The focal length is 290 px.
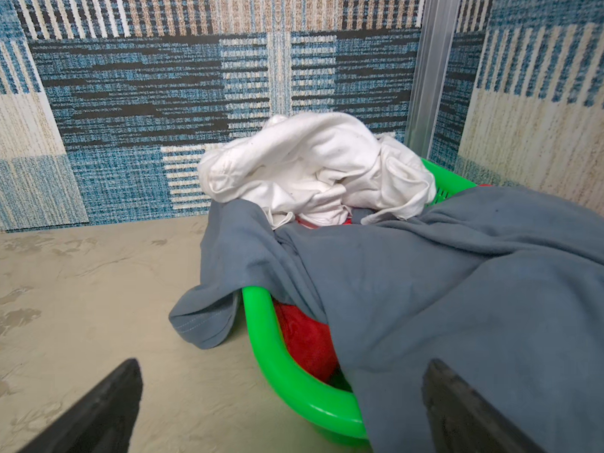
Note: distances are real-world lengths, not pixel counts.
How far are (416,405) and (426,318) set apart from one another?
0.175 feet

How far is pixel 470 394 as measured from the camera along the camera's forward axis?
8.2 cm

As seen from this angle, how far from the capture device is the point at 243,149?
26.9 centimetres

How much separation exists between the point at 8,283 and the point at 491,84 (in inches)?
25.08

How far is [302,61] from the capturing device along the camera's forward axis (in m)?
0.430

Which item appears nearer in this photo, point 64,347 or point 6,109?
point 64,347

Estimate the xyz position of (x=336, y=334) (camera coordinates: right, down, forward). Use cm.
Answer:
(2.2, 6.8, 20.0)

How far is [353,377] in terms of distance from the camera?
153 mm

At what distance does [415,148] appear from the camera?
50.9 cm

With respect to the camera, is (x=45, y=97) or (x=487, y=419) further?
(x=45, y=97)

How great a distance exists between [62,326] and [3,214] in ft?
1.034

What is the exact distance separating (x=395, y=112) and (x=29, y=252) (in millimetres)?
593

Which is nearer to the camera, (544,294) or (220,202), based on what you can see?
(544,294)

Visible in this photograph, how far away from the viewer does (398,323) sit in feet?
0.634

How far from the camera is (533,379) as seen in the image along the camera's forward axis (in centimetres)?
12.8

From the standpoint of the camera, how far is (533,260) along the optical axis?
0.566 feet

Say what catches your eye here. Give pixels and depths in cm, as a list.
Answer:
- bright green basket [290, 363]: 15.3 cm
- crumpled white t-shirt [322, 162]: 30.5 cm
- slate grey t-shirt [500, 296]: 16.1 cm

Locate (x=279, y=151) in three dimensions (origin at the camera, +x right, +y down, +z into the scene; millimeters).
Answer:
(-23, -70, 283)
